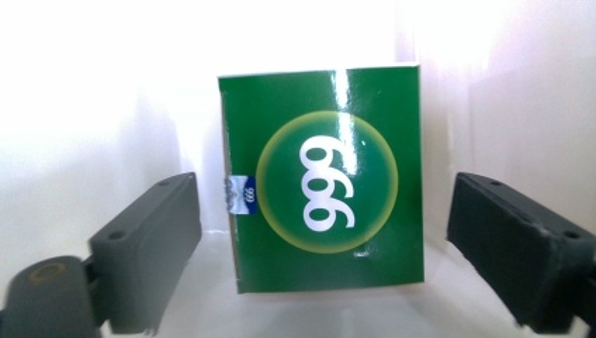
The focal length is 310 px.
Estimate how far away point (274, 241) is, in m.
0.122
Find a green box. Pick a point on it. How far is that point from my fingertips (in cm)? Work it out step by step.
Where the fingertips would meet: at (321, 186), depth ≈ 11.2 cm
Green box: at (324, 124), depth ≈ 11.6 cm
Ahead = object depth - fingertip depth = 11.6 - 11.2 = 0.4 cm
Right of the fingertips ≈ 0.1 cm
Down from the fingertips ≈ -2.3 cm
Straight-line distance = sqrt(ahead^2 + right^2 + down^2) = sqrt(0.4^2 + 0.1^2 + (-2.3)^2) = 2.3 cm
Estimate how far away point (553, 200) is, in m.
0.201
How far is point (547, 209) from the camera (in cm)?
7.4
